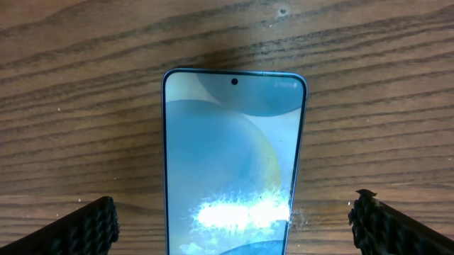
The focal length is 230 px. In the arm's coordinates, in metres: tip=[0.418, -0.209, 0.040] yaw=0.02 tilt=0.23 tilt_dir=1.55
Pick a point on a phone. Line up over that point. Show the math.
Phone: pixel (234, 110)
Where the gripper would land: (225, 172)
Offset right in the picture: about 0.004 m
Offset up in the picture: about 0.036 m
Picture right, in the arm's axes = (cos(yaw), sin(yaw)) = (cos(0.02), sin(0.02)) = (1.000, 0.020)
Picture up, in the arm's axes = (-sin(yaw), cos(yaw)) = (-0.020, 1.000)
Move = offset right * picture right + offset up * picture up = 0.004 * (1.000, 0.020) + 0.036 * (-0.020, 1.000) = (0.003, 0.036) m
Goal = tip + move = (0.418, -0.209) + (0.003, 0.036) = (0.421, -0.173) m
Length of the move = sqrt(0.003^2 + 0.036^2) = 0.036 m
Lined up already (within 0.02 m)? 0.036 >= 0.02, so no
